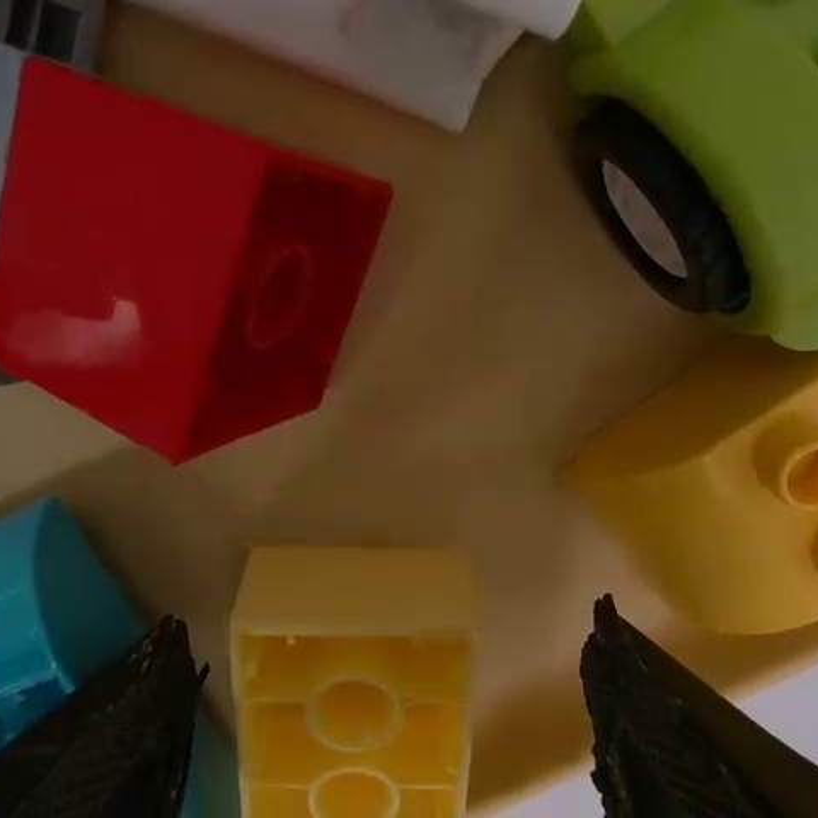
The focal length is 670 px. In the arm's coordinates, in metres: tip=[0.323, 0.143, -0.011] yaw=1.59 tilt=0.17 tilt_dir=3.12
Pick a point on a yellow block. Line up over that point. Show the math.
Yellow block: pixel (353, 680)
Going straight down, the gripper lands at: (379, 656)
Gap right in the image ≈ -0.004 m
Gap up in the image ≈ 0.000 m
Image right, in the arm's axes = (cos(yaw), sin(yaw)) = (cos(1.59), sin(1.59)) = (-0.019, 1.000)
Image up, in the arm's axes = (-sin(yaw), cos(yaw)) = (-1.000, -0.019)
Move = gap right × image right + gap up × image up = -0.004 × (-0.019, 1.000) + 0.000 × (-1.000, -0.019) = (0.000, -0.004) m
Goal = tip + move = (0.323, 0.143) + (0.000, -0.004) = (0.323, 0.139) m
Distance to move = √(0.000² + (-0.004)²) = 0.004 m
Lined up to begin with (within 0.02 m)? 0.004 < 0.02, so yes
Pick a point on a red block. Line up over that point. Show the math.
Red block: pixel (138, 273)
Going straight down, the gripper lands at: (379, 656)
Gap right in the image ≈ -0.024 m
Gap up in the image ≈ 0.054 m
Image right, in the arm's axes = (cos(yaw), sin(yaw)) = (cos(1.59), sin(1.59)) = (-0.019, 1.000)
Image up, in the arm's axes = (-sin(yaw), cos(yaw)) = (-1.000, -0.019)
Move = gap right × image right + gap up × image up = -0.024 × (-0.019, 1.000) + 0.054 × (-1.000, -0.019) = (-0.054, -0.025) m
Goal = tip + move = (0.323, 0.143) + (-0.054, -0.025) = (0.269, 0.118) m
Distance to move = √((-0.054)² + (-0.025)²) = 0.060 m
Lined up to begin with (within 0.02 m)? 0.060 ≥ 0.02, so no
